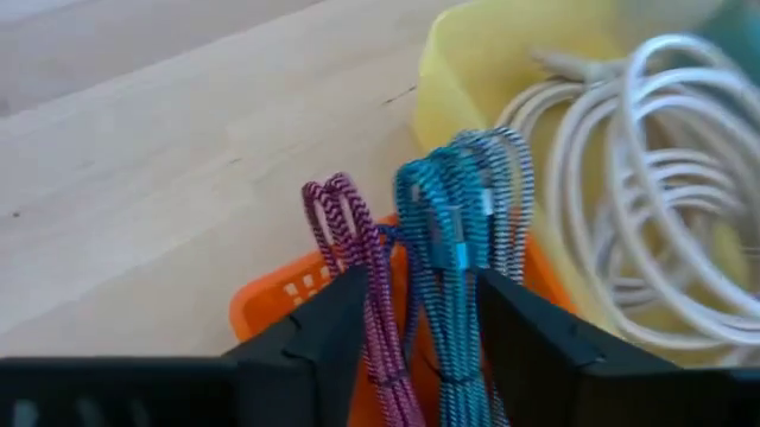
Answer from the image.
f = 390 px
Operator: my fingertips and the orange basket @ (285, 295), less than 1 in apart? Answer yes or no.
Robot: no
